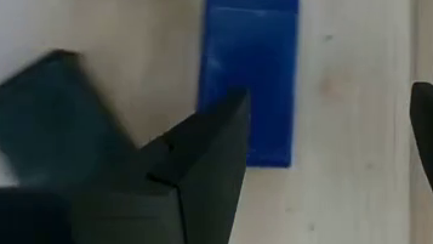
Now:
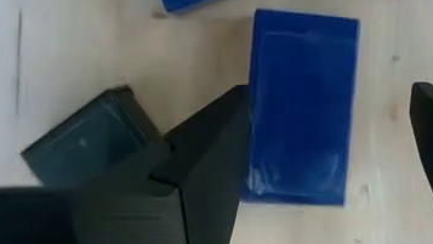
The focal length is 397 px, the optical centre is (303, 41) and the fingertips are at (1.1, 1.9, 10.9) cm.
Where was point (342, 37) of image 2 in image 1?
[285, 12]
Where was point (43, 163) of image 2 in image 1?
out of view
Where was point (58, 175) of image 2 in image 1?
[5, 124]
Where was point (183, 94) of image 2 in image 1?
[132, 61]
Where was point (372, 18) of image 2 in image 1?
[308, 1]
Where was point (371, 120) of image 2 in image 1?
[306, 92]
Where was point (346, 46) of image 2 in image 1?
[288, 20]
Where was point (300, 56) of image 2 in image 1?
[247, 29]
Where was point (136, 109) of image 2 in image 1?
[86, 72]
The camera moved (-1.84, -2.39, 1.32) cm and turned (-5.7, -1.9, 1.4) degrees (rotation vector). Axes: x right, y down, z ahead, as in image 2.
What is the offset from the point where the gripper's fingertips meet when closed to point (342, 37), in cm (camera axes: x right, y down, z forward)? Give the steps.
Same point in image 1: (285, 12)
Lens distortion: small
With the camera's turn undone = (285, 12) rotated by (5.7, 1.9, -1.4) degrees = (297, -28)
Shift in y = -28 − 37 = -65 px
Pixels from centre = -28 − 41 = -69 px
Depth = (focal length × move down − pixels from centre × move ahead) ÷ shift = (397 × (-2.39) − (-69) × 1.32) ÷ (-65) = (-948.83 − (-91.08)) ÷ (-65) = -857.75 ÷ (-65) = 13.2 cm
Right of the camera = (x − centre x) × depth ÷ focal length = (342 − 303) × 13.2 ÷ 397 = 1.3 cm
Down from the camera = (y − centre y) × depth ÷ focal length = (37 − 41) × 13.2 ÷ 397 = -0.1 cm
Offset = (right, down, depth) − fingertips = (1.3, -0.1, 13.2) − (1.1, 1.9, 10.9) = (0.2, -2.0, 2.3) cm
Between the fingers? no
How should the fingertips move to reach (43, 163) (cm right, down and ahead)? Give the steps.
Same point in image 1: out of view, so can't triangulate
Depth by eye ≈ 12.0 cm
Right of the camera = (x − centre x) × depth ÷ focal length = (43 − 303) × 12.0 ÷ 397 = -7.9 cm
Down from the camera = (y − centre y) × depth ÷ focal length = (163 − 41) × 12.0 ÷ 397 = 3.7 cm
Offset = (right, down, depth) − fingertips = (-7.9, 3.7, 12.0) − (1.1, 1.9, 10.9) = (-9.0, 1.8, 1.1) cm
Between the fingers? no
